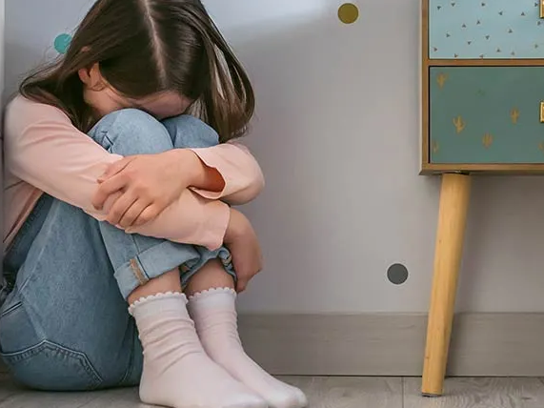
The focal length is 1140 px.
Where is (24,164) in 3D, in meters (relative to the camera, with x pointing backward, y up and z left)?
(-1.41, 0.05, 0.31)

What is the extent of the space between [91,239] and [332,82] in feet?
1.54

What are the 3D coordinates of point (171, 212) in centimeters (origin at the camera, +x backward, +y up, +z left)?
(-131, -1, 11)

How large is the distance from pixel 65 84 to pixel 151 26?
135mm

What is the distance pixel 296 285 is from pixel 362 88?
0.30 metres

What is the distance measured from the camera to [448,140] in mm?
1387

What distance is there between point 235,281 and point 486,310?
0.42m

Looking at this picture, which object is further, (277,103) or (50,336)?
(277,103)

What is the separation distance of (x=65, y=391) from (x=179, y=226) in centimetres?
30

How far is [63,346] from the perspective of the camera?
1.39 meters

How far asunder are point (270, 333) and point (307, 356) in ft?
0.21

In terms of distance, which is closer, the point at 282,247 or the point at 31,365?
the point at 31,365

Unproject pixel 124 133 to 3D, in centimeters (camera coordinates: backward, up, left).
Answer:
(-137, 8, 18)

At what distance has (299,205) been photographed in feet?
5.49

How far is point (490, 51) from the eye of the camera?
4.55 feet

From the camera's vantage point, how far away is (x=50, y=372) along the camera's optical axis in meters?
1.42

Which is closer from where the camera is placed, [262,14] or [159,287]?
[159,287]

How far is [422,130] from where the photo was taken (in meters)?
1.39

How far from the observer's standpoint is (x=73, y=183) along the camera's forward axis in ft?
4.39

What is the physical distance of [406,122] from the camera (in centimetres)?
166

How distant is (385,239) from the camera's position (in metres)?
1.66
